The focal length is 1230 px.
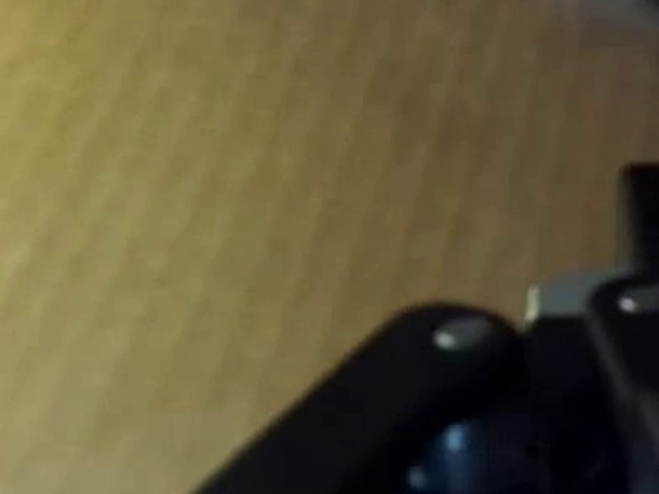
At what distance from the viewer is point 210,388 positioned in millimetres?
198

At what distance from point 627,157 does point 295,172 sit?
5.7 cm

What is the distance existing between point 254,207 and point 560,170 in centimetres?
5.2

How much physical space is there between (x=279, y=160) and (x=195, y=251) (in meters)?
0.021

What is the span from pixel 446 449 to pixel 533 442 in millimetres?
10

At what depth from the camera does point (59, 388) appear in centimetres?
20.1

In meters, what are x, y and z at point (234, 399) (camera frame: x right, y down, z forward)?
(-0.013, 0.023, 0.196)

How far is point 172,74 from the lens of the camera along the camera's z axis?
8.95 inches

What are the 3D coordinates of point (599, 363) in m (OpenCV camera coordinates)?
(0.025, 0.011, 0.116)

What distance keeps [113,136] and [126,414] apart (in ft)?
0.167

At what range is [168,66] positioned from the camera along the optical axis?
228 mm

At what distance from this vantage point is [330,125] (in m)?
0.220

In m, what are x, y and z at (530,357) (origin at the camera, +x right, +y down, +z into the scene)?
(0.020, 0.011, 0.126)

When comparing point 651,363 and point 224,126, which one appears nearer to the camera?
point 651,363

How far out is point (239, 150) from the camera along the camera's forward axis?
0.721 ft

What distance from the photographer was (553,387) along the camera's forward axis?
121 millimetres

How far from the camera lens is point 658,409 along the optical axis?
9.9 centimetres

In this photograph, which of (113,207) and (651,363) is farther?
(113,207)

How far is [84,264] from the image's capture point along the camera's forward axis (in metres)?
0.212

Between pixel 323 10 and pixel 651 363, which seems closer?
pixel 651 363
